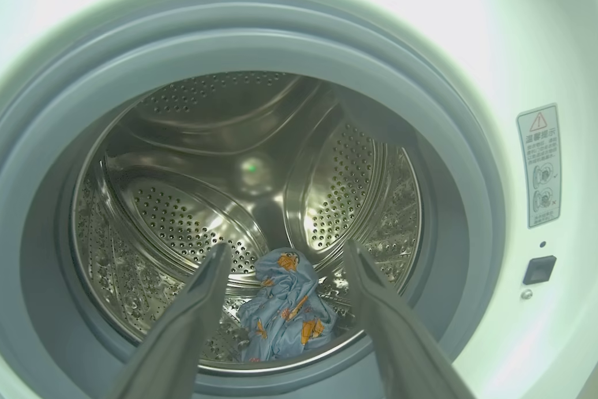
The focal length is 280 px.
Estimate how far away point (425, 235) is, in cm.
22.3
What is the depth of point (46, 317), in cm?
17.1
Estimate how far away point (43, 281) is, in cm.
16.9
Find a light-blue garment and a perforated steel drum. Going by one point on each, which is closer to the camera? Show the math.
Light-blue garment: pixel (286, 334), depth ≈ 40.8 cm
Perforated steel drum: pixel (234, 162), depth ≈ 46.5 cm
Comparison: 40.8 < 46.5
Answer: light-blue garment
